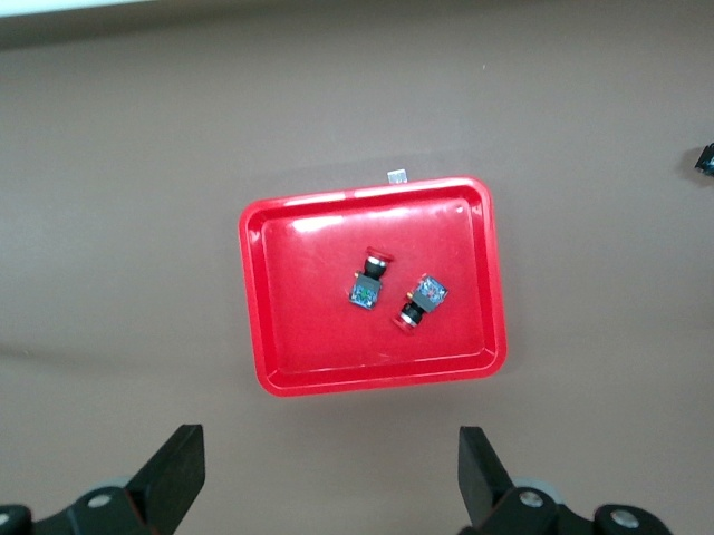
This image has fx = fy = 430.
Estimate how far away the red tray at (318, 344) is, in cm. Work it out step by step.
Physical size ≈ 33.0 cm
Edge pixels: (247, 303), (499, 273)
Apparent size = √((499 − 247)² + (303 − 273)²) = 254 px
Distance = focal length × physical size / apparent size = 430 × 33.0 / 254 = 55.9 cm
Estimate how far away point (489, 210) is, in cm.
55.2
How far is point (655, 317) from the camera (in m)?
0.57
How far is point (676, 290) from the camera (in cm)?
57.1
